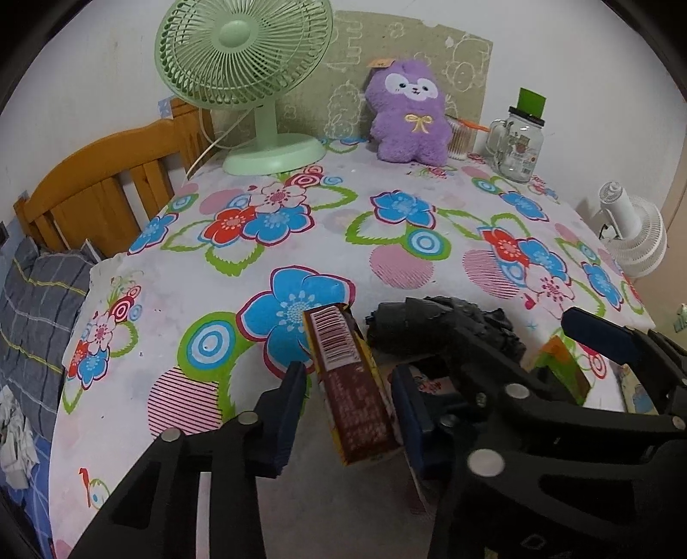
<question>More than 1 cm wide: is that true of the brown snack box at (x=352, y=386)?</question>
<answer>Yes</answer>
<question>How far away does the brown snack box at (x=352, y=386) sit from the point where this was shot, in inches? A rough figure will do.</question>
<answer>Around 4 in.</answer>
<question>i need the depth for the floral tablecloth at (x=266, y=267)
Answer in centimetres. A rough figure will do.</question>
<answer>The floral tablecloth at (x=266, y=267) sits about 21 cm away.</answer>
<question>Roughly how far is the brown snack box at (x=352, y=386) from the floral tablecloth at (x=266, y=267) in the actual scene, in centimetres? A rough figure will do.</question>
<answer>About 14 cm apart.</answer>
